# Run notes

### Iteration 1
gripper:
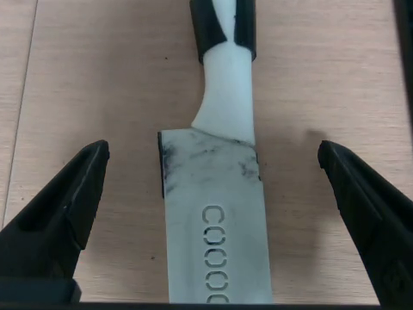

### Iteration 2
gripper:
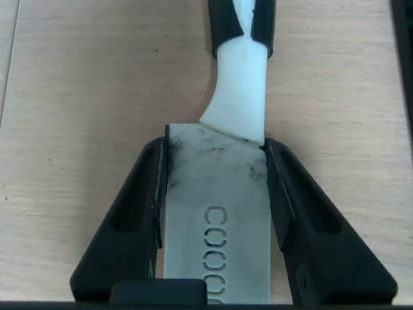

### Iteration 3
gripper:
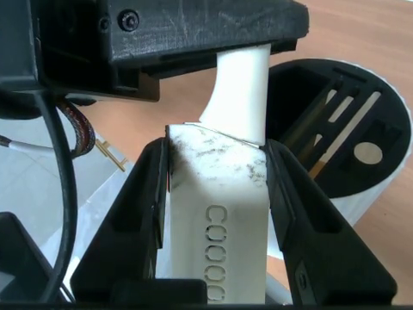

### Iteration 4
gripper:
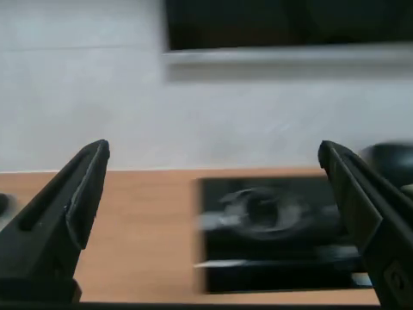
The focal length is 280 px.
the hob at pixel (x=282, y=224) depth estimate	73 centimeters.
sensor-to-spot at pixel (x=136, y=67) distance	82 centimeters.
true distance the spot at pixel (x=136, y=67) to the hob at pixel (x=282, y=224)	60 centimeters.
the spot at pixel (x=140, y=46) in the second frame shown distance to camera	16 centimeters.
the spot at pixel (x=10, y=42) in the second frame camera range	16 centimeters.
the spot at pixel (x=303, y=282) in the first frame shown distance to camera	14 centimeters.
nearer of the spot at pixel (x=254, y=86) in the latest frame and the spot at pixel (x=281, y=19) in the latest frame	The spot at pixel (x=281, y=19) in the latest frame.
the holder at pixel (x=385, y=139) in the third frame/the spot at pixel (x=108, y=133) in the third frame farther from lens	The spot at pixel (x=108, y=133) in the third frame.
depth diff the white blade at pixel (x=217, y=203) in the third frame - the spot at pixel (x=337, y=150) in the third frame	-10 centimeters.
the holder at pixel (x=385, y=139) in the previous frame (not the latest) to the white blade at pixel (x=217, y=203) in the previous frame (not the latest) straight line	17 centimeters.
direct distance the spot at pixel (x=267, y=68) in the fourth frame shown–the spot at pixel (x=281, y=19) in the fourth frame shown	14 centimeters.
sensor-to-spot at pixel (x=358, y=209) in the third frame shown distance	22 centimeters.
